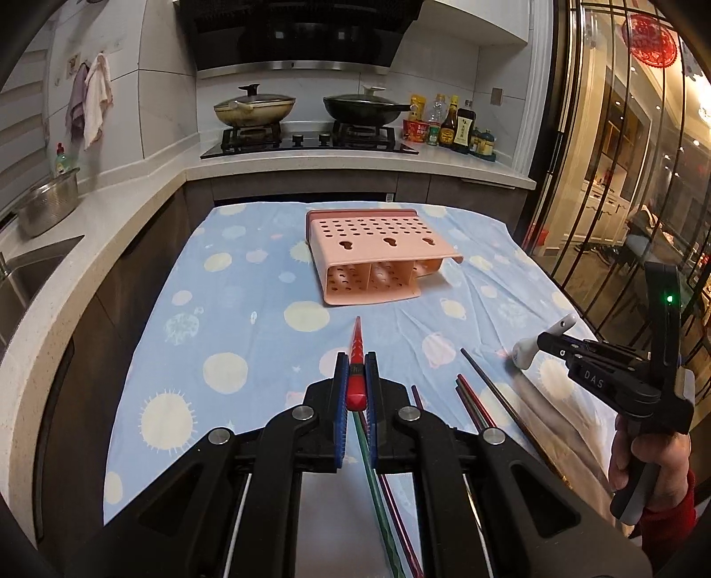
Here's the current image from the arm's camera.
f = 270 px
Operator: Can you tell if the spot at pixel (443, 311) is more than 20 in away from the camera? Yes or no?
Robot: no
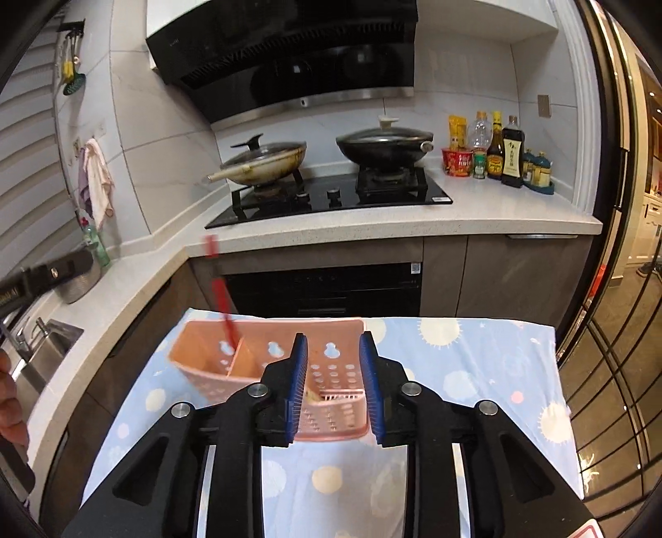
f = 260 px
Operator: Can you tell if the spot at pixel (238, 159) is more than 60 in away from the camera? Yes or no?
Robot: no
